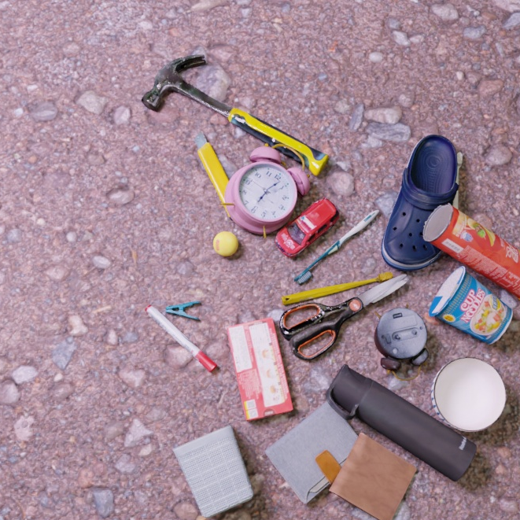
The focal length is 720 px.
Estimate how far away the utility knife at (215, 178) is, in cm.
121.0
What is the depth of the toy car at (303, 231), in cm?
119.4
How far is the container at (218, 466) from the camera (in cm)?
107.0
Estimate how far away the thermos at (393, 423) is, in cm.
112.0
